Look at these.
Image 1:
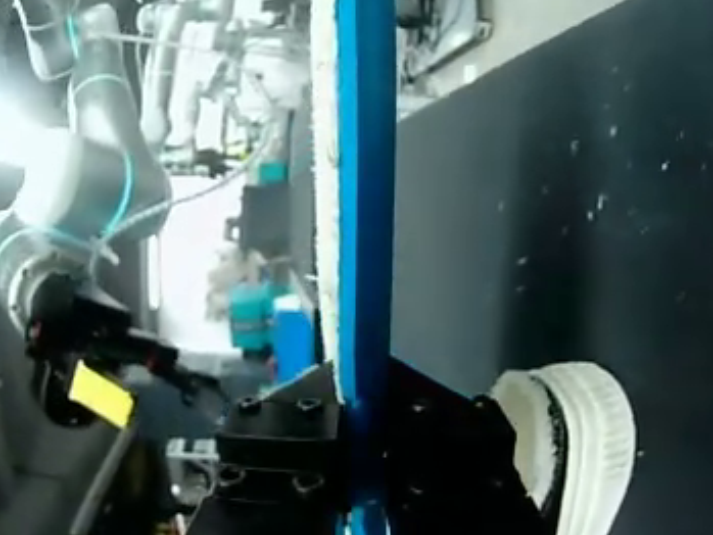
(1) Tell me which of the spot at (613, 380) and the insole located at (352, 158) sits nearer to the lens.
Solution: The insole located at (352, 158).
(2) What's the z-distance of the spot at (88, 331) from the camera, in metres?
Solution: Approximately 0.275 metres.
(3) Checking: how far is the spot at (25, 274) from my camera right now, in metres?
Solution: Approximately 0.295 metres.
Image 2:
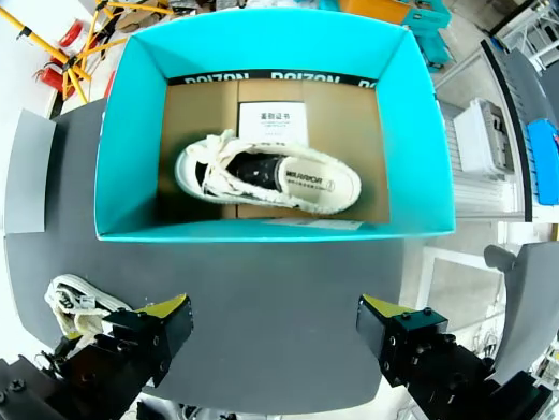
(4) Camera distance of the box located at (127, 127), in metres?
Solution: Approximately 0.242 metres.
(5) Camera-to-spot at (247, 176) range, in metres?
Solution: Approximately 0.273 metres.
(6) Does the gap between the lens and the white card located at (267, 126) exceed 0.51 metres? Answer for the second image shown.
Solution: No.
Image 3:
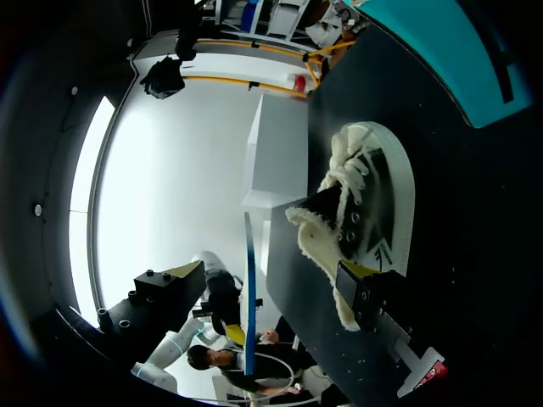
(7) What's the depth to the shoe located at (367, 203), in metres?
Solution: Approximately 0.151 metres.
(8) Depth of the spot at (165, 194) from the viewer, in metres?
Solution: Approximately 1.442 metres.
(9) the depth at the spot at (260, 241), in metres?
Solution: Approximately 1.626 metres.
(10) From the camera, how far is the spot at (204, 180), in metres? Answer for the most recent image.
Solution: Approximately 1.545 metres.
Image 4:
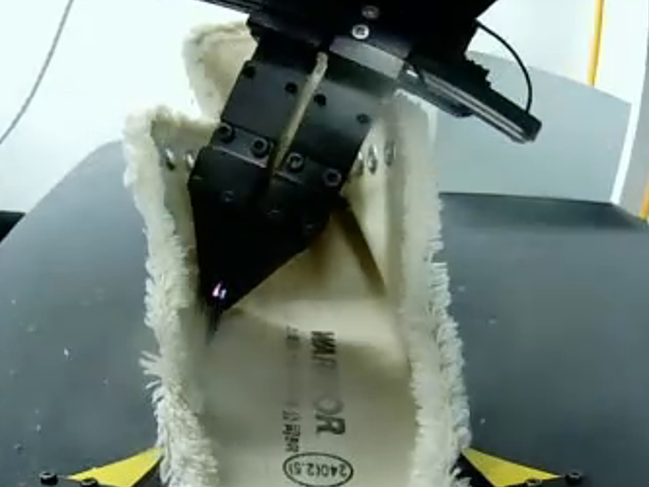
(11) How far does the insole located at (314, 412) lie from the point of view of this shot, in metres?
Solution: Approximately 0.110 metres.
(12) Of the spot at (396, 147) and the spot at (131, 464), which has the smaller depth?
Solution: The spot at (131, 464).
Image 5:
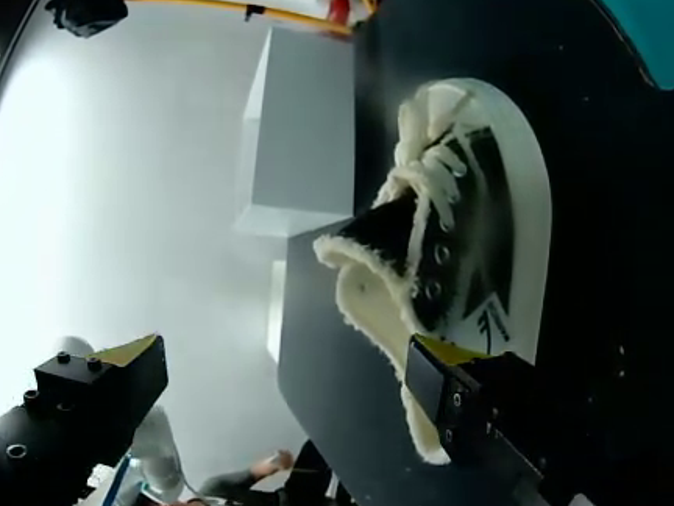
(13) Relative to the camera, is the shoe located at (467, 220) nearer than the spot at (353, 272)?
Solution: Yes.
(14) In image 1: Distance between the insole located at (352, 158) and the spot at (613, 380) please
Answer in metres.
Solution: Approximately 0.183 metres.
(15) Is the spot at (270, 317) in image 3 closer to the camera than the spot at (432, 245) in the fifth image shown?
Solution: No.
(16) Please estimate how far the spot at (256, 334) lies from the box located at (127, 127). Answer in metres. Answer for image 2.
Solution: Approximately 0.377 metres.
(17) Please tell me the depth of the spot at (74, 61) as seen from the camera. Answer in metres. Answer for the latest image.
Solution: Approximately 1.193 metres.
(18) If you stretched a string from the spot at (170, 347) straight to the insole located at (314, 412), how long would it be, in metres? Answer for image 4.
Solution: Approximately 0.045 metres.
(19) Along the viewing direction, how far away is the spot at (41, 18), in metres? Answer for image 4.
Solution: Approximately 1.100 metres.
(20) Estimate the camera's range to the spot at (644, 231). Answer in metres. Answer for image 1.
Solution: Approximately 0.164 metres.
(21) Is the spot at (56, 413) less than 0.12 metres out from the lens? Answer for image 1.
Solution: No.
